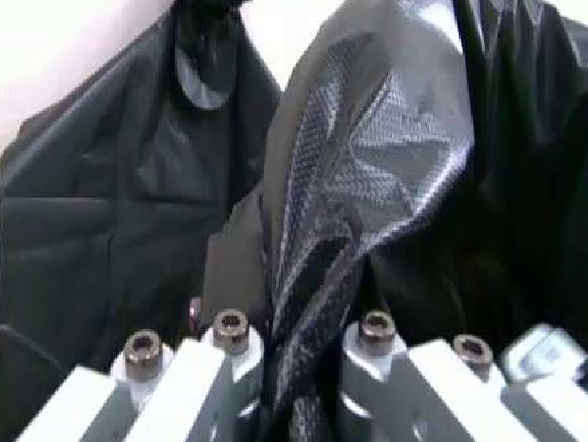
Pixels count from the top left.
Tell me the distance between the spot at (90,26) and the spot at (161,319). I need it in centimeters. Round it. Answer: Somewhere around 18 centimeters.
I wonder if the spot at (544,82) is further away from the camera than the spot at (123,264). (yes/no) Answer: No.
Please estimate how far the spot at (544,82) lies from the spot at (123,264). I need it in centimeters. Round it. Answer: About 28 centimeters apart.
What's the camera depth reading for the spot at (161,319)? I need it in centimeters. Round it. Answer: About 36 centimeters from the camera.
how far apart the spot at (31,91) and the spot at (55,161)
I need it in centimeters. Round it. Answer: That's roughly 6 centimeters.
